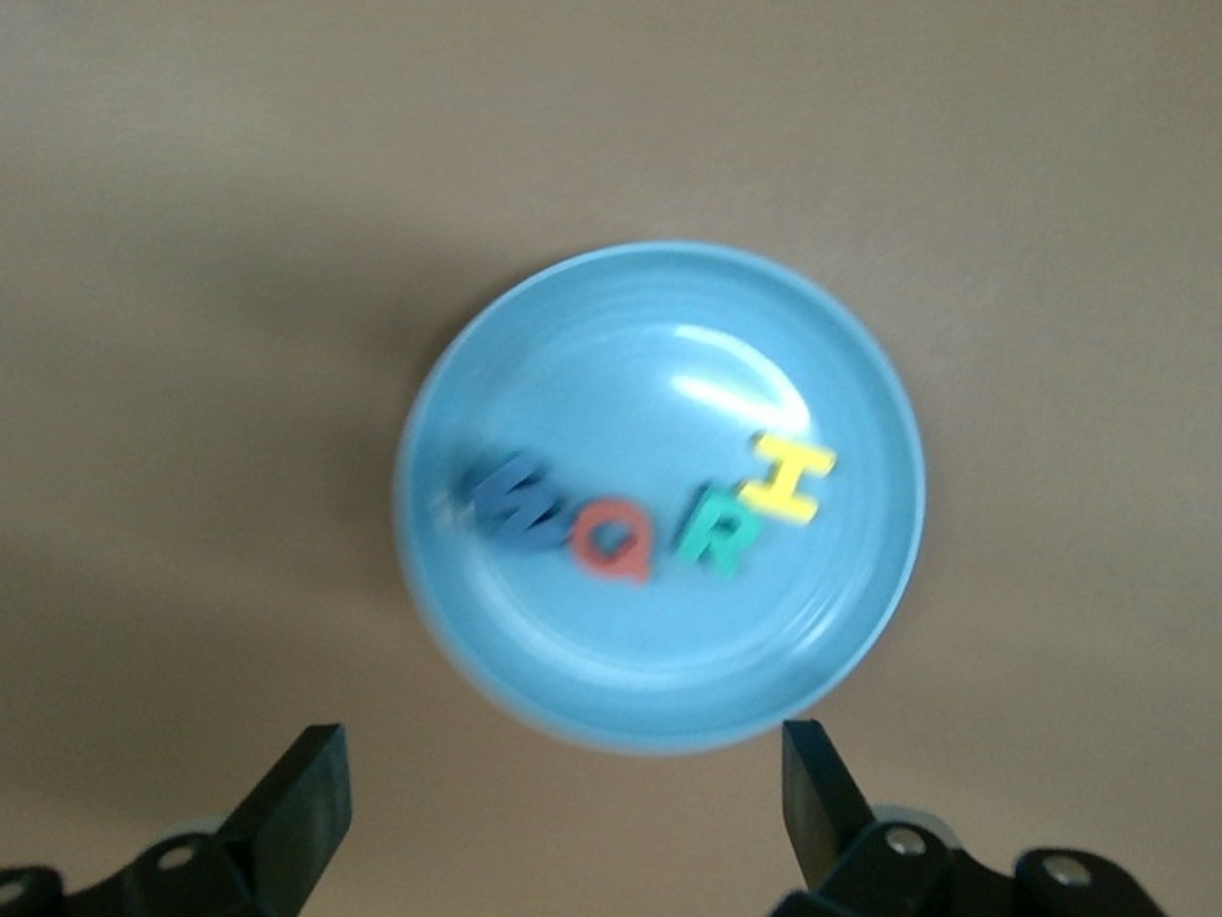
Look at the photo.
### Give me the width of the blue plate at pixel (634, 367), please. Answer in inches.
7.8 inches

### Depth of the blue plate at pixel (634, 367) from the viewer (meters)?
0.290 meters

